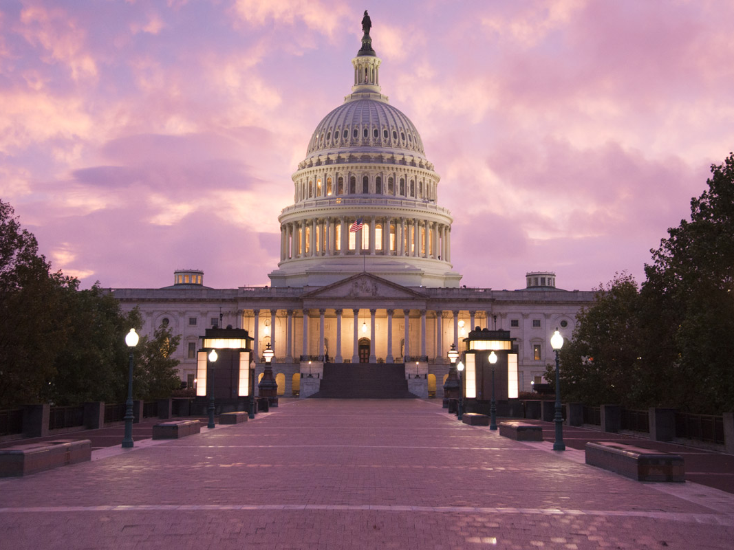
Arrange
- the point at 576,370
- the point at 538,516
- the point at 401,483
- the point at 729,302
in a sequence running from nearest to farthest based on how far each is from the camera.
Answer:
the point at 538,516, the point at 401,483, the point at 729,302, the point at 576,370

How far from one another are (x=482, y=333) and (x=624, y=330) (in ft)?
30.1

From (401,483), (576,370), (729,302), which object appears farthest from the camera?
(576,370)

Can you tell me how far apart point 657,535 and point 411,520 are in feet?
12.7

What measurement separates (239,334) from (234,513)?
40225 millimetres

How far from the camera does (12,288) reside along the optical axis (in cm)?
3933

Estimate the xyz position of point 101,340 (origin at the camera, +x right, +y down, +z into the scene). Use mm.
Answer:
(-16325, 4039, 51828)

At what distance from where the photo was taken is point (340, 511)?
14686mm

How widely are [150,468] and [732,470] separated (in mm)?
15417

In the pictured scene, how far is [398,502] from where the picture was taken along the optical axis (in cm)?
1574

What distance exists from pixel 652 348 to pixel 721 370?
471 inches

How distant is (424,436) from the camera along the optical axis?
33788mm

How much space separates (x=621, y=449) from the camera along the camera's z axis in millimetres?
20627

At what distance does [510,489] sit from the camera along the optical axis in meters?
17.9

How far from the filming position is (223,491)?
17070 millimetres

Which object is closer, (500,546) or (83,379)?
(500,546)

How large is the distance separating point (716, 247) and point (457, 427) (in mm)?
14993

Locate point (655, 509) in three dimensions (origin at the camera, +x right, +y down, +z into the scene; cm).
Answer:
(528, 428, 1544)

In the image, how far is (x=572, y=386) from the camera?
182ft

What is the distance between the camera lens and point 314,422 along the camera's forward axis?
142 ft

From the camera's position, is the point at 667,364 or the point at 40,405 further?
the point at 667,364

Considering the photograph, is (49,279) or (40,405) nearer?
(40,405)

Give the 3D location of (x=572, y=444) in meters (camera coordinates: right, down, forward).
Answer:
(7.60, 6.27, 31.23)
